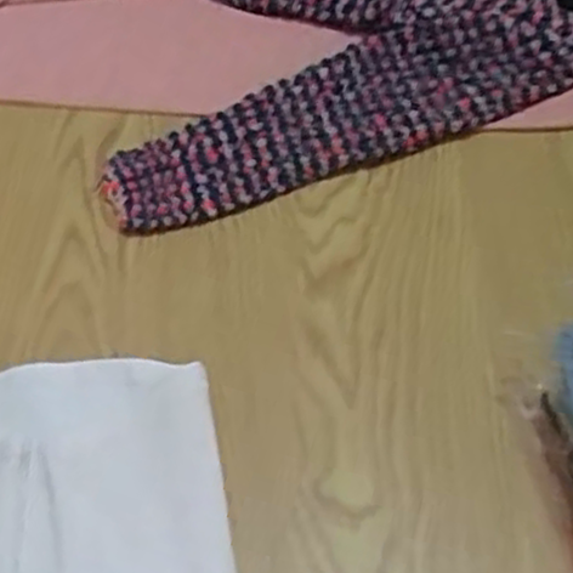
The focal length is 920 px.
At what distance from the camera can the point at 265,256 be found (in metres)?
0.608

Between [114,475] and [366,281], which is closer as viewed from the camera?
[114,475]

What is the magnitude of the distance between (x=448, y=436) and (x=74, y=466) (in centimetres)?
21.2

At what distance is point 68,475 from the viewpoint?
50.9 centimetres

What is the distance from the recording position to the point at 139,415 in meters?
0.530

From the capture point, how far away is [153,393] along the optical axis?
54.0cm

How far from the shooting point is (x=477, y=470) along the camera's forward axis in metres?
0.515

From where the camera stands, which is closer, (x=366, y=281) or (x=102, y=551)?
(x=102, y=551)

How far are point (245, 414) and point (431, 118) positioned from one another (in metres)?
0.275

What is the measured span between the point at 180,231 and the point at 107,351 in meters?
0.103

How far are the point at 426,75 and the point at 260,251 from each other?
20.4 centimetres

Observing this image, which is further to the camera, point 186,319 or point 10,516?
point 186,319

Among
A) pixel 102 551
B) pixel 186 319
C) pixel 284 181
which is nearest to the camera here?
pixel 102 551

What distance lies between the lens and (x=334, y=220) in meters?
0.626

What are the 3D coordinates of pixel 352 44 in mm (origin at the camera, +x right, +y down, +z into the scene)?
(52, -191, 720)

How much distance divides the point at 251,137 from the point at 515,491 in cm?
29.7

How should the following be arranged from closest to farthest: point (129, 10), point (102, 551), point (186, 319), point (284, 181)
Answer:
point (102, 551) < point (186, 319) < point (284, 181) < point (129, 10)

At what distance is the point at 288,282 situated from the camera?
59.5 cm

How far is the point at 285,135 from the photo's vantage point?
65.4 centimetres

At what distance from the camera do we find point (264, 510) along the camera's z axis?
0.498 metres

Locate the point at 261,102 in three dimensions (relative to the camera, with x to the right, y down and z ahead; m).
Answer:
(-0.019, -0.136, 0.674)

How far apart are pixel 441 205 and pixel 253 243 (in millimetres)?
134

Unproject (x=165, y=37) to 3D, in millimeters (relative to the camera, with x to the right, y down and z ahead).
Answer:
(-100, -206, 746)
